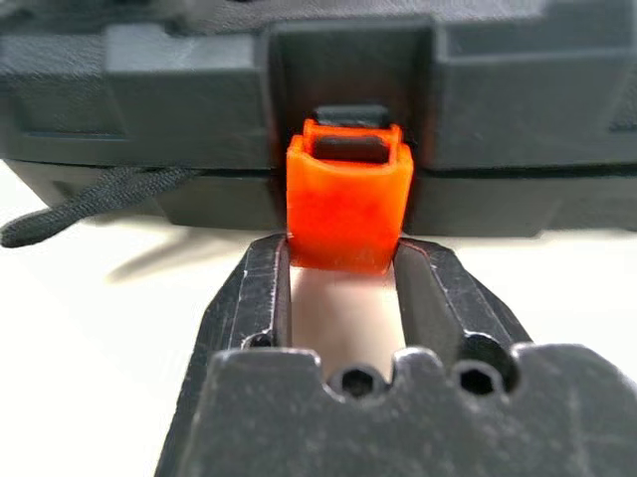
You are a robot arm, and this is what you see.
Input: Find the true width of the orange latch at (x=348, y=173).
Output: 27 mm
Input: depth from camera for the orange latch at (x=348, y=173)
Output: 83 mm
